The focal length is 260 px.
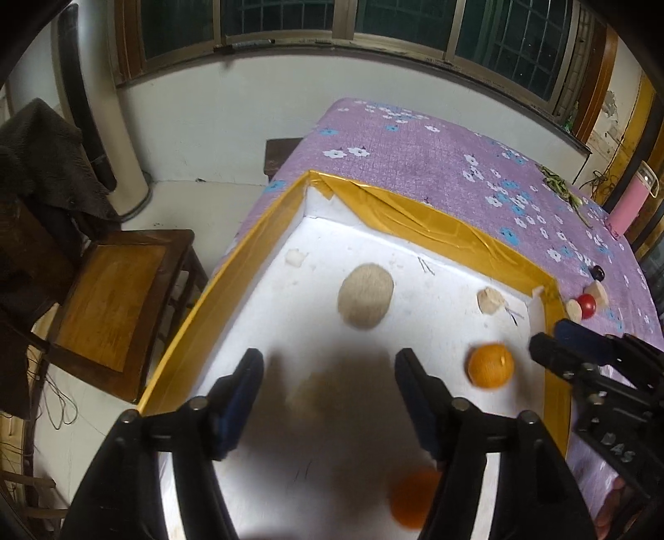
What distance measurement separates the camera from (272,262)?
6.78 inches

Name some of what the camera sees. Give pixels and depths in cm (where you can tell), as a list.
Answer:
- red tomato (587, 305)
- pink bottle (631, 204)
- wooden chair (111, 307): 43.2 cm
- large beige ball (365, 297): 13.5 cm

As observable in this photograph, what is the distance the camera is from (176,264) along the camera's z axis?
1.667ft

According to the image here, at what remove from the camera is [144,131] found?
3.608 feet

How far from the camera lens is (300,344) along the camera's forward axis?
0.477 ft

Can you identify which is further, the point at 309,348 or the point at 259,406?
the point at 309,348

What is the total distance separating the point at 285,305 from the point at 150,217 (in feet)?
5.326

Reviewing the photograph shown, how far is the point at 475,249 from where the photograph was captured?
6.80 inches

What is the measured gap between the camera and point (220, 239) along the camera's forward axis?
1202 millimetres

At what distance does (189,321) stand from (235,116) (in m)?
1.375

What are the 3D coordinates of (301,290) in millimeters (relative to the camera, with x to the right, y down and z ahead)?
(-17, 3, 164)

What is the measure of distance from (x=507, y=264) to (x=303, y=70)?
117.3 cm

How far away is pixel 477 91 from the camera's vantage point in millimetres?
726

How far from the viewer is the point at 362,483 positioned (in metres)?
0.105

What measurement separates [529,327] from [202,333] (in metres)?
0.246

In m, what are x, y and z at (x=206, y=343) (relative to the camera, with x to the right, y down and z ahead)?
(-0.063, 0.030, 0.120)

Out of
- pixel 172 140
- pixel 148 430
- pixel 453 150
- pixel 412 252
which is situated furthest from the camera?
pixel 172 140

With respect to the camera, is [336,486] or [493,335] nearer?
[336,486]
